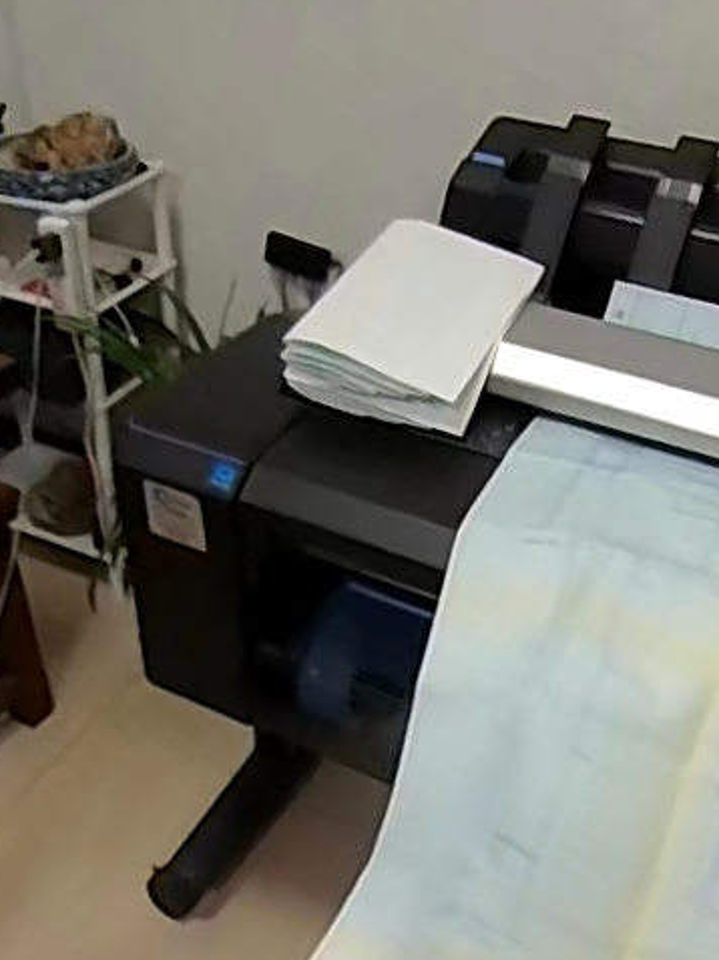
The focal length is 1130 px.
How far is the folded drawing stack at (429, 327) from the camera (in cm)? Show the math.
Endpoints: (447, 228), (353, 415)
Physical size ≈ 25.0 cm
Apparent size = √((447 - 353)² + (415 - 228)²) = 209 px
Distance = focal length × physical size / apparent size = 1130 × 25.0 / 209 = 135.2 cm
